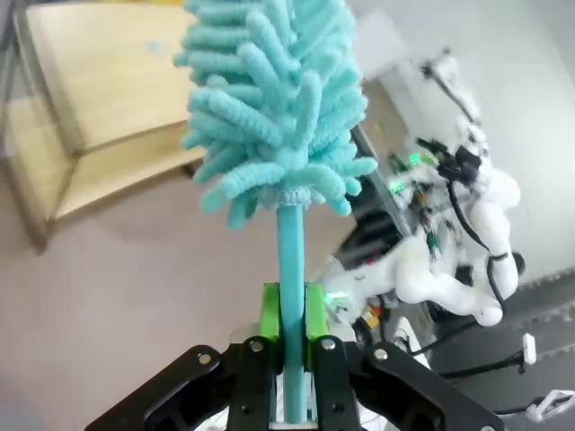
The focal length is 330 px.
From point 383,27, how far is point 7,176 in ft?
7.900

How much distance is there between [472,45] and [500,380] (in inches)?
131.50

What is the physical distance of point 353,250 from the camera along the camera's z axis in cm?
245.9

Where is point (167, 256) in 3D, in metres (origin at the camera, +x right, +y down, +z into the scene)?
(-0.247, 0.074, 0.639)

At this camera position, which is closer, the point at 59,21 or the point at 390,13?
the point at 59,21

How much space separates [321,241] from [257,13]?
3.215ft

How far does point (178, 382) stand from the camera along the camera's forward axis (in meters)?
0.089

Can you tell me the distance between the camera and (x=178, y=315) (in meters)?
0.609

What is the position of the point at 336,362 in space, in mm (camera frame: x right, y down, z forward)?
(16, 46, 99)

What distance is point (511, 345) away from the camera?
269.4cm

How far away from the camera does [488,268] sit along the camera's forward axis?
33.38 inches

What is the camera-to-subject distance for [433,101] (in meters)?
3.075

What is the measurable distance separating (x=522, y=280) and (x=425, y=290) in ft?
11.501

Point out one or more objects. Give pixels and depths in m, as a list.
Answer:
- teal fluffy duster (269, 99): 0.099 m
- shelves (99, 99): 0.264 m

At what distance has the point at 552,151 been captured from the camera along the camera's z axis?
2.583 m

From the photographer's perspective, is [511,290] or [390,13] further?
[390,13]

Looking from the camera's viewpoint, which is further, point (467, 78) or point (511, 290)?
point (467, 78)

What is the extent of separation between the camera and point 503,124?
2.802 meters
